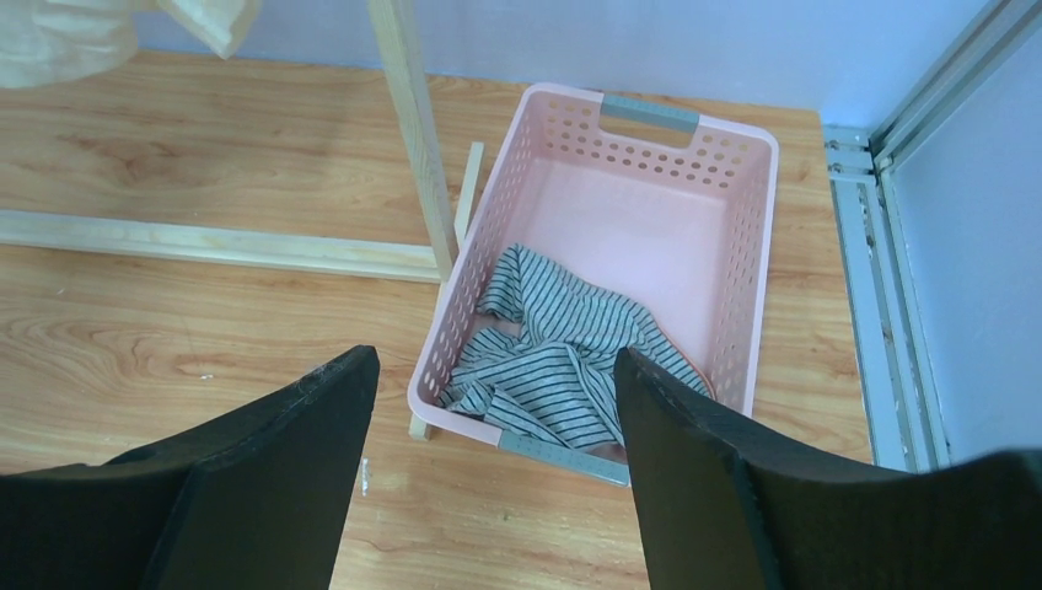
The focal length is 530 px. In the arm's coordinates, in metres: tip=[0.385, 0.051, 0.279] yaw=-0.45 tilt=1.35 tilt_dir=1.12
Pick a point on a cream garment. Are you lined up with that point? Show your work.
Cream garment: at (66, 37)
Where the gripper would land if lowered vertically: (510, 487)
Error right in the picture ≈ -0.211 m
Error up in the picture ≈ 0.172 m
Picture right, in the arm's axes = (cos(yaw), sin(yaw)) = (cos(-0.45), sin(-0.45)) = (0.900, -0.435)
Picture up, in the arm's axes = (-sin(yaw), cos(yaw)) = (0.435, 0.900)
Move = error right · picture right + error up · picture up = -0.211 · (0.900, -0.435) + 0.172 · (0.435, 0.900) = (-0.115, 0.247) m
Goal = tip + move = (0.385, 0.051) + (-0.115, 0.247) = (0.270, 0.298) m
Distance to move = √((-0.115)² + 0.247²) = 0.272 m
Lined up (within 0.02 m)? 0.272 ≥ 0.02, so no
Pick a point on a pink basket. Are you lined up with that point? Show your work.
Pink basket: at (645, 212)
Where the gripper would land if lowered vertically: (510, 487)
Error right in the picture ≈ 0.122 m
Error up in the picture ≈ 0.239 m
Picture right, in the arm's axes = (cos(yaw), sin(yaw)) = (cos(-0.45), sin(-0.45)) = (0.900, -0.435)
Picture up, in the arm's axes = (-sin(yaw), cos(yaw)) = (0.435, 0.900)
Move = error right · picture right + error up · picture up = 0.122 · (0.900, -0.435) + 0.239 · (0.435, 0.900) = (0.214, 0.162) m
Goal = tip + move = (0.385, 0.051) + (0.214, 0.162) = (0.599, 0.213) m
Distance to move = √(0.214² + 0.162²) = 0.268 m
Lined up (within 0.02 m)? 0.268 ≥ 0.02, so no
